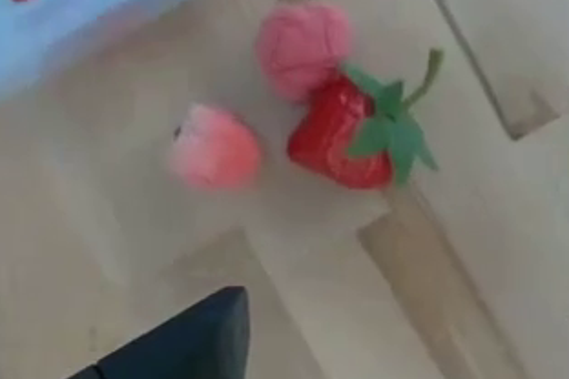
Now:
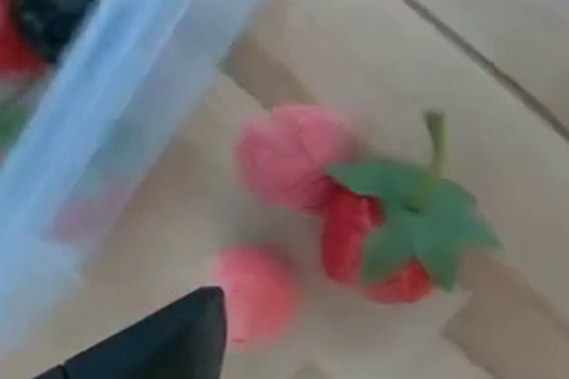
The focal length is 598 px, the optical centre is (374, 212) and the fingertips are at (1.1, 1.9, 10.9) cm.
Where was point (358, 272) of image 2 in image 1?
[344, 144]
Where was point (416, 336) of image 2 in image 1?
[336, 230]
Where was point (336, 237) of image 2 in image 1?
[326, 116]
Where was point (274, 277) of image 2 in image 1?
[250, 137]
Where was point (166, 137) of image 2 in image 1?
[177, 1]
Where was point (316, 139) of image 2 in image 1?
[338, 36]
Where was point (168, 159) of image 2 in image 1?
[168, 18]
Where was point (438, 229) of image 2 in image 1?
[402, 139]
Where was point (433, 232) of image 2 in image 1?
[399, 140]
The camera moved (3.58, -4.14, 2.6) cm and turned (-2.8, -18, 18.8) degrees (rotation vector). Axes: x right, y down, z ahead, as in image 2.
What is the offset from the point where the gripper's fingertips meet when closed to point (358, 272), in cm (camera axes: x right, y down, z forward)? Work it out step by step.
In image 1: (344, 144)
Lens distortion: small
With the camera's turn undone = (344, 144) rotated by (2.8, 18, -18.8) degrees = (506, 94)
Parallax in y = 94 - 272 = -178 px
Pixels from centre = 94 - 212 = -118 px
Depth = (focal length * move down - pixels from centre * move ahead) / parallax = (598 * (-4.14) - (-118) * 2.6) / (-178) = (-2475.72 - (-306.8)) / (-178) = -2168.92 / (-178) = 12.2 cm
Right of the camera = (x - centre x) * depth / focal length = (358 - 374) * 12.2 / 598 = -0.3 cm
Down from the camera = (y - centre y) * depth / focal length = (272 - 212) * 12.2 / 598 = 1.2 cm
Offset = (right, down, depth) - fingertips = (-0.3, 1.2, 12.2) - (1.1, 1.9, 10.9) = (-1.4, -0.7, 1.3) cm
Between the fingers? maybe
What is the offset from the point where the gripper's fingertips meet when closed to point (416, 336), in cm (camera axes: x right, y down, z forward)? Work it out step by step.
In image 1: (336, 230)
Lens distortion: small
With the camera's turn undone = (336, 230) rotated by (2.8, 18, -18.8) degrees = (527, 181)
Parallax in y = 181 - 336 = -155 px
Pixels from centre = 181 - 212 = -31 px
Depth = (focal length * move down - pixels from centre * move ahead) / parallax = (598 * (-4.14) - (-31) * 2.6) / (-155) = (-2475.72 - (-80.6)) / (-155) = -2395.12 / (-155) = 15.5 cm
Right of the camera = (x - centre x) * depth / focal length = (416 - 374) * 15.5 / 598 = 1.1 cm
Down from the camera = (y - centre y) * depth / focal length = (336 - 212) * 15.5 / 598 = 3.2 cm
Offset = (right, down, depth) - fingertips = (1.1, 3.2, 15.5) - (1.1, 1.9, 10.9) = (0.0, 1.3, 4.6) cm
Between the fingers? no
